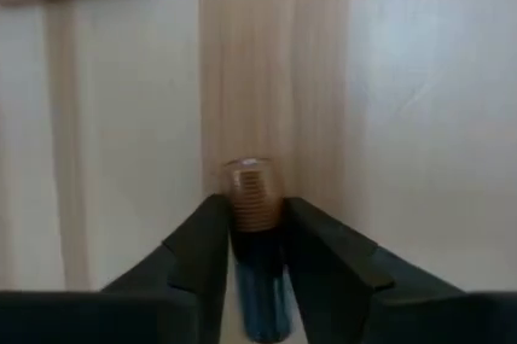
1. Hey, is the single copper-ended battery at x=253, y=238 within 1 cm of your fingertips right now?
No
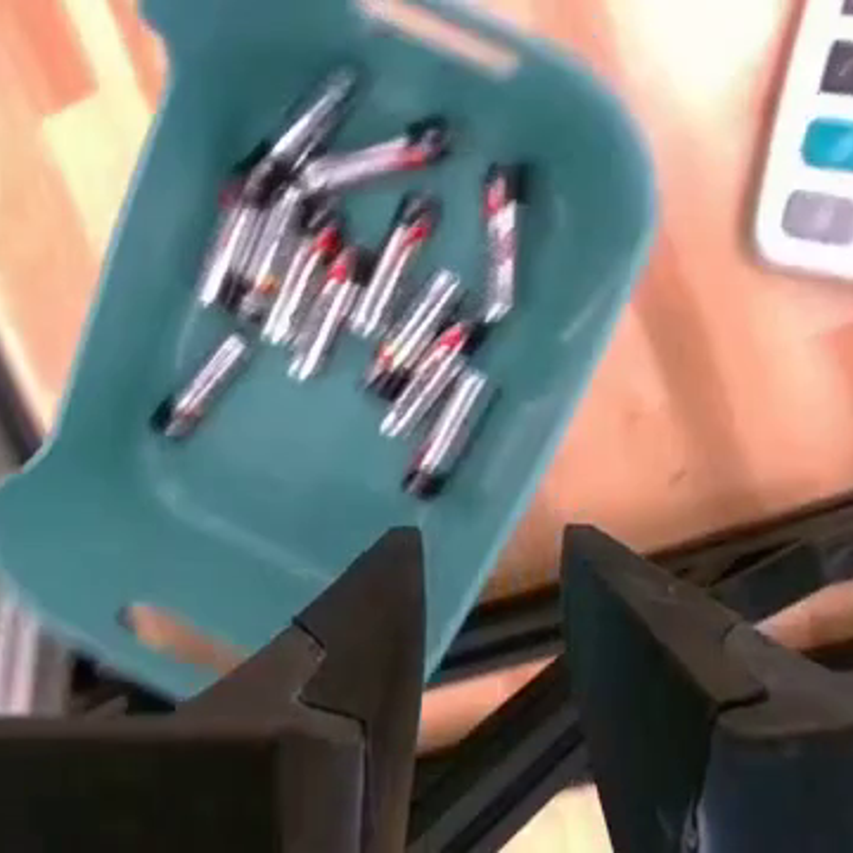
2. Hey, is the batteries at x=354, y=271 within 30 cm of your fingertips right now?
Yes
